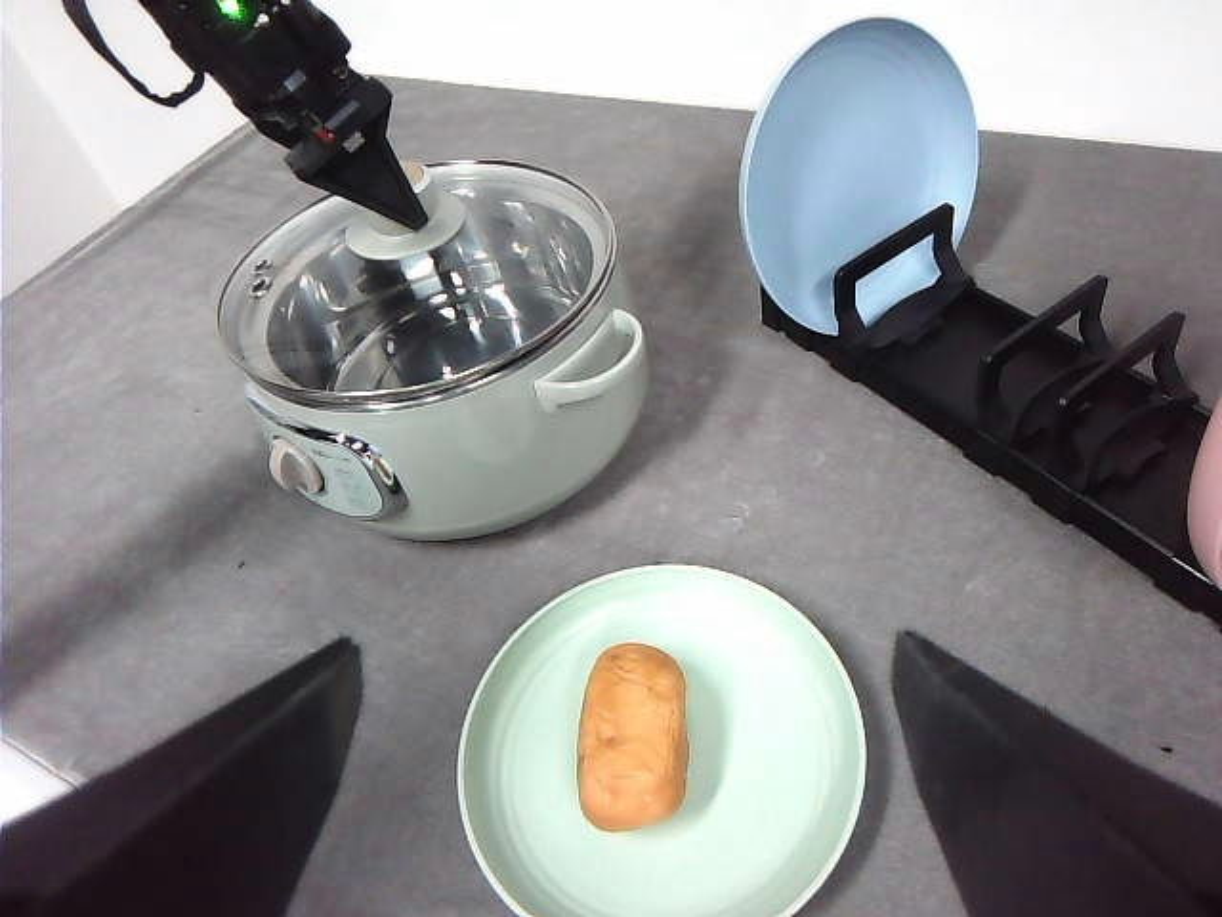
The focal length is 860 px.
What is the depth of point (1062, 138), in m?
0.75
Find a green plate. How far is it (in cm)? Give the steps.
Location: (757, 835)
Edges: (461, 741), (863, 741)
Size in the image = 863 - 461 = 402 px
Actual size ~ 20.0 cm
Distance = focal length * actual size / size in the image = 860 * 20.0 / 402 = 42.8 cm
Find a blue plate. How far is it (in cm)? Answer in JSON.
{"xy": [863, 132], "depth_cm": 58.4}
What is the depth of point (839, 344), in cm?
59.6
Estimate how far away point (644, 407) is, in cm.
61.5
